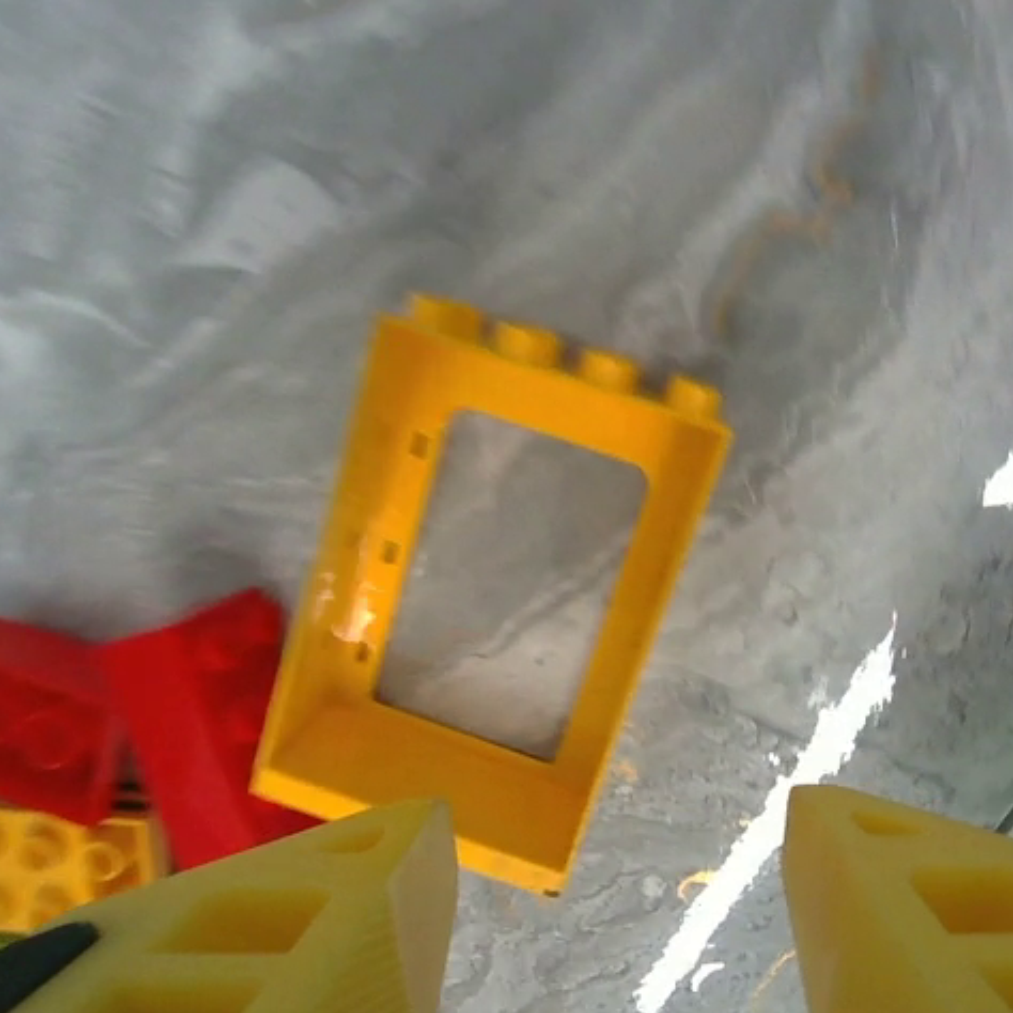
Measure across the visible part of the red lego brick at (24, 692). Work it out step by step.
True span ≈ 3.8 cm
Edges: (1, 798), (38, 629)
Span in the image = √((38 - 1)² + (798 - 629)²) = 173 px
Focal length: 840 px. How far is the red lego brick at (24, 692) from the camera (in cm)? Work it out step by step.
Depth = focal length × true span / span in the image = 840 × 3.8 / 173 = 18.5 cm
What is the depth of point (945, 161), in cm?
15.6
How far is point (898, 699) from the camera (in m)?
0.176
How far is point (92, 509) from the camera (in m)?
0.194
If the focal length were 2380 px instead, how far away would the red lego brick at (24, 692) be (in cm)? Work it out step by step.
Depth = focal length × true span / span in the image = 2380 × 3.8 / 173 = 52.3 cm
